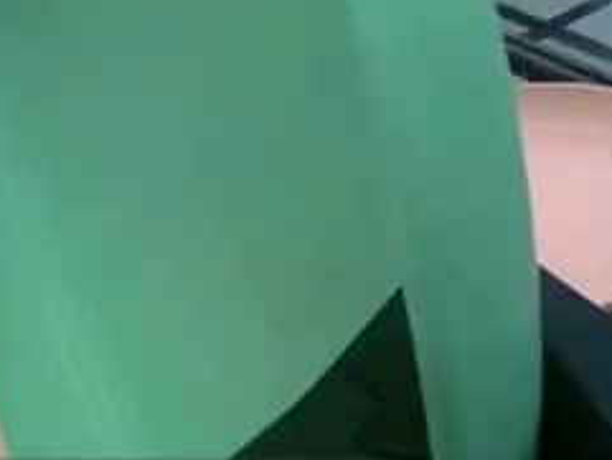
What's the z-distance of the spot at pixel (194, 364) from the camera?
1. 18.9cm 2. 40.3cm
1
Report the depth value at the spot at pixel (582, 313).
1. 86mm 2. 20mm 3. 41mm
1
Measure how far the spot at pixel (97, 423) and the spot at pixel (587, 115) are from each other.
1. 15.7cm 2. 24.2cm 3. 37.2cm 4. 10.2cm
3
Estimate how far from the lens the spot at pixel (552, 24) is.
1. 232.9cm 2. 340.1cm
1
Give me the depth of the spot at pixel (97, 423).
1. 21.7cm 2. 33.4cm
1
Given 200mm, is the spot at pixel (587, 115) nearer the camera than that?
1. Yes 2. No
2
